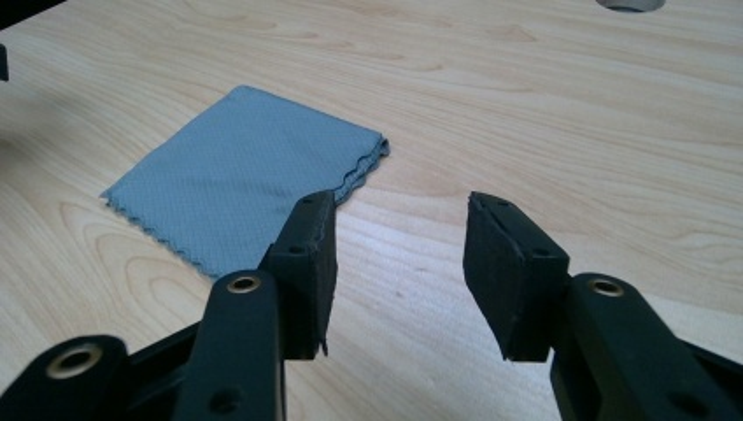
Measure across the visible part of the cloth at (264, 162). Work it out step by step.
Actual span ≈ 12.0 cm
Edge pixels: (160, 242), (326, 116)
Apparent span = √((326 − 160)² + (242 − 116)²) = 208 px
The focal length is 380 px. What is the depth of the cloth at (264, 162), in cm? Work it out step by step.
Depth = focal length × actual span ÷ apparent span = 380 × 12.0 ÷ 208 = 21.9 cm
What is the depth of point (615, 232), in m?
0.18
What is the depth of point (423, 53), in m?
0.29
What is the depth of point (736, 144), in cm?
20.0
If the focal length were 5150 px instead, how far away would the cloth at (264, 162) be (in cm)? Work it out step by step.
Depth = focal length × actual span ÷ apparent span = 5150 × 12.0 ÷ 208 = 297.1 cm
